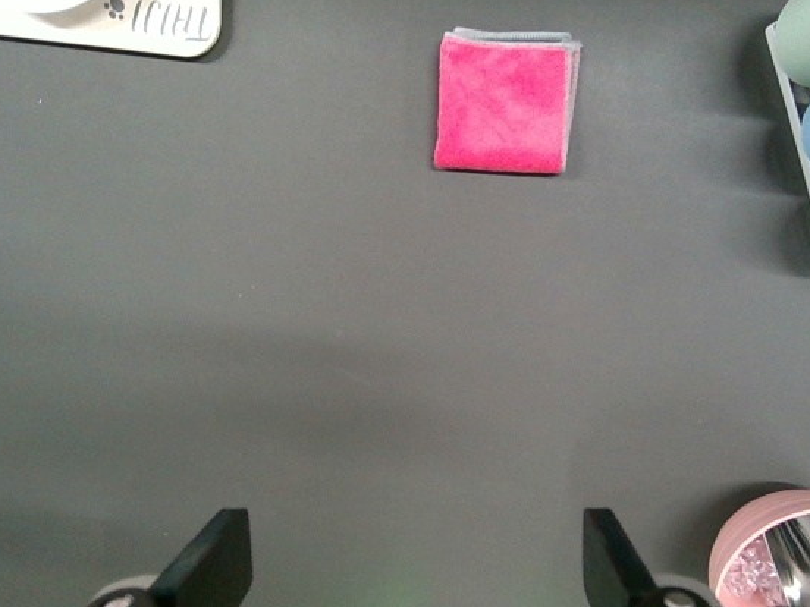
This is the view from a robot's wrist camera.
(1) What gripper opening do I need for the pink cloth located at (505, 91)?
Solution: 12.0cm
